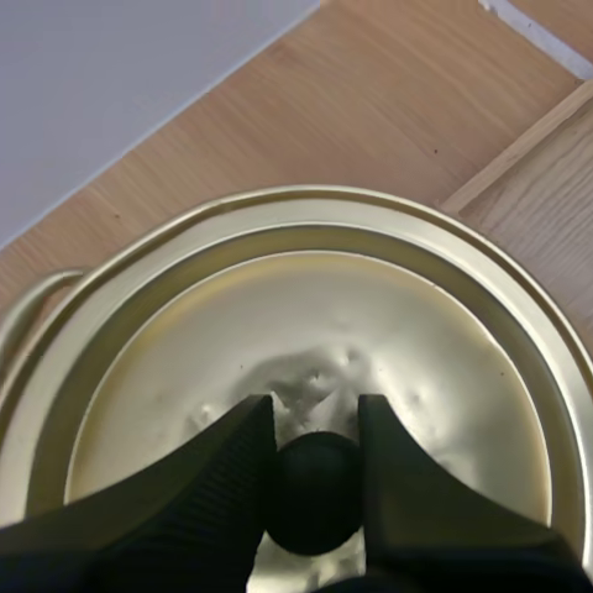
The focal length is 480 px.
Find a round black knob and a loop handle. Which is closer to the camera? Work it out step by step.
Round black knob: pixel (316, 499), depth ≈ 11.1 cm
Loop handle: pixel (20, 324), depth ≈ 14.4 cm
Compare the depths: 11.1 < 14.4
Answer: round black knob
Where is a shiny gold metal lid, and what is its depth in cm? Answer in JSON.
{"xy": [335, 308], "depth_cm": 14.7}
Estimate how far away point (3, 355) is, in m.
0.142
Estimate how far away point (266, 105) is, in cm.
26.4
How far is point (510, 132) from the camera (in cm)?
25.3
